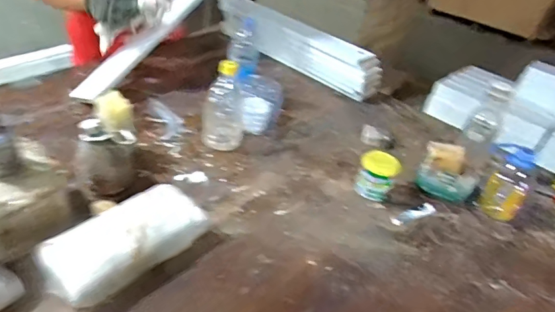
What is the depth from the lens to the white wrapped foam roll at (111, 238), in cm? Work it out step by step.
Edges: (45, 288), (202, 208)
True size parallel to the image plane ≈ 26.4 cm
Apparent size = √((202 − 45)² + (288 − 208)²) = 176 px
Focal length ≈ 430 px
Depth = focal length × true size ÷ apparent size = 430 × 26.4 ÷ 176 = 64.5 cm
